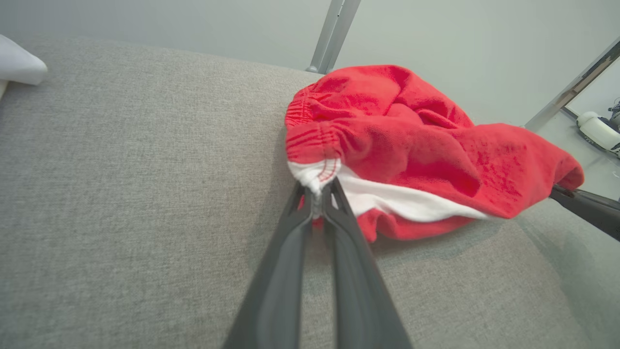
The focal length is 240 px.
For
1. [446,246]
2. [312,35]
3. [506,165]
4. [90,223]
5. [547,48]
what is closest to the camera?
[90,223]

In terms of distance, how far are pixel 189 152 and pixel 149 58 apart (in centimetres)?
15.3

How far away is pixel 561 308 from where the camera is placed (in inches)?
7.86

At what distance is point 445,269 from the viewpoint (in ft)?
0.588

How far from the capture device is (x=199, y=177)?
163 millimetres

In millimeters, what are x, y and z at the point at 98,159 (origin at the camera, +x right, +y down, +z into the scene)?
(-136, -5, 148)

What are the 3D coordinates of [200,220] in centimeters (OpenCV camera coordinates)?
(-6.6, 3.2, 14.3)

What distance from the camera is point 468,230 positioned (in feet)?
0.710

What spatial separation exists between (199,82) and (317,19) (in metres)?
0.472

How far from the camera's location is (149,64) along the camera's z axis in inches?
9.37

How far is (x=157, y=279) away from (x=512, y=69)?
4.230 feet

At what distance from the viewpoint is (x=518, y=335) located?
6.56 inches

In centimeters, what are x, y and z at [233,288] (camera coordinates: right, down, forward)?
(-4.1, 6.5, 12.6)

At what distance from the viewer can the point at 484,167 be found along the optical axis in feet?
0.567

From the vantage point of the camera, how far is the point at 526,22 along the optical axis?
2.516ft

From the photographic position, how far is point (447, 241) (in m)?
0.198

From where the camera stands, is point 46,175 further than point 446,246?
No

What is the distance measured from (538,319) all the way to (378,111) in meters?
0.215

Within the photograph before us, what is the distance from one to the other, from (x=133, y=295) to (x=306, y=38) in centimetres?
65.5

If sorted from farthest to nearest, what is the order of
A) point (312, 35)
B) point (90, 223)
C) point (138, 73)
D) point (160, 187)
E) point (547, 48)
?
point (547, 48) > point (312, 35) > point (138, 73) > point (160, 187) > point (90, 223)

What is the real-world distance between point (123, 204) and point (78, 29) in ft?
1.861

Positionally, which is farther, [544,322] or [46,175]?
[544,322]

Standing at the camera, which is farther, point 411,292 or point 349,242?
point 411,292
